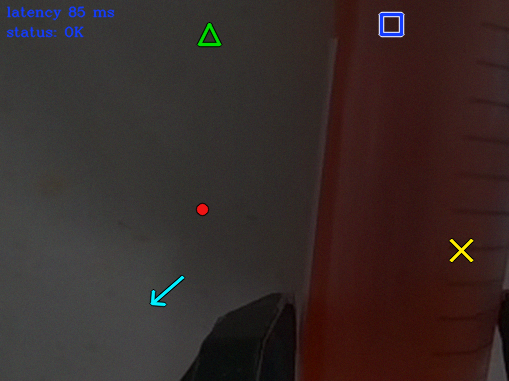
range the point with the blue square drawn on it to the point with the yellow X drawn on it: 0.031 m.
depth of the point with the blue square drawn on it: 0.092 m.
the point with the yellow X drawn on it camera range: 0.093 m.
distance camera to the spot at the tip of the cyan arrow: 0.110 m.
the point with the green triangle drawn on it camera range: 0.106 m.
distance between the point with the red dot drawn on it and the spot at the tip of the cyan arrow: 0.017 m.
